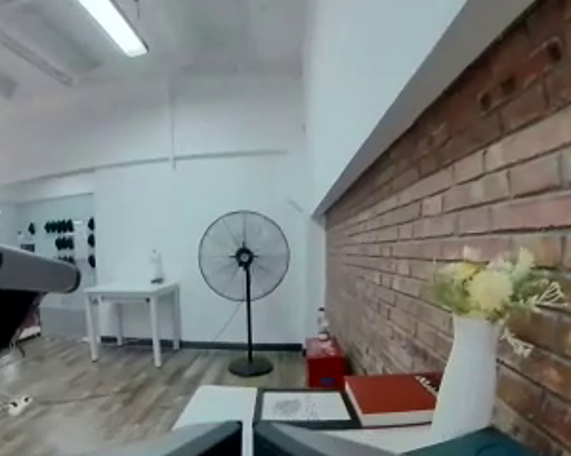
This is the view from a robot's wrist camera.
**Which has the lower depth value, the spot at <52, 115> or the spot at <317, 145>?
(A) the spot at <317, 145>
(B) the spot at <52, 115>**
A

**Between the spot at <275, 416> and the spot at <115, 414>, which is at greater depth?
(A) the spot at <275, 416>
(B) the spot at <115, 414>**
B

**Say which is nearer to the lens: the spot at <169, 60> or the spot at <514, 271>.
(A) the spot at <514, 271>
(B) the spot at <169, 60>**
A

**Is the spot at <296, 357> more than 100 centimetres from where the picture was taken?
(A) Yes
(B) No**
A

